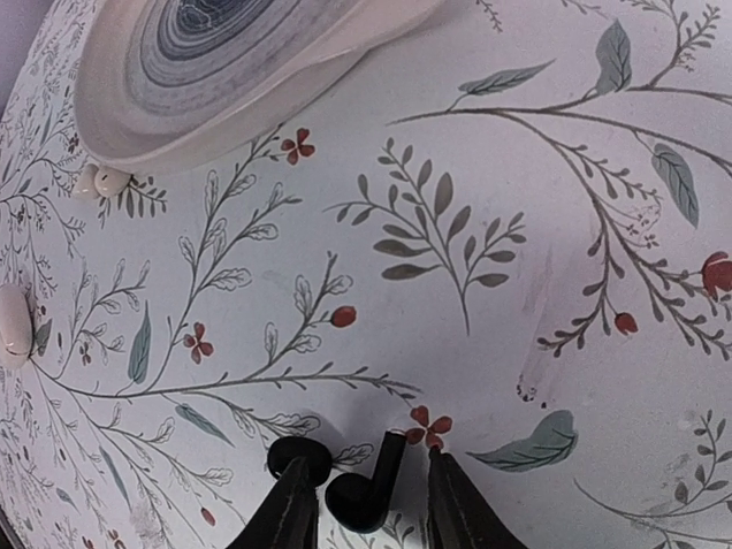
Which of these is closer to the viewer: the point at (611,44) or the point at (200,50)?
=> the point at (611,44)
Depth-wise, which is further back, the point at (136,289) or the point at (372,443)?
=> the point at (136,289)
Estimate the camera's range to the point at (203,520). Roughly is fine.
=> around 5 inches
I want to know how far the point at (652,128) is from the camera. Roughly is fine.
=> around 3 inches
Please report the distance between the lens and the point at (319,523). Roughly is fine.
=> around 4 inches
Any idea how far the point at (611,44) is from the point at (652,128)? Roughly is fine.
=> around 1 inch
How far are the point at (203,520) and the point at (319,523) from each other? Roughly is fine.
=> around 2 inches
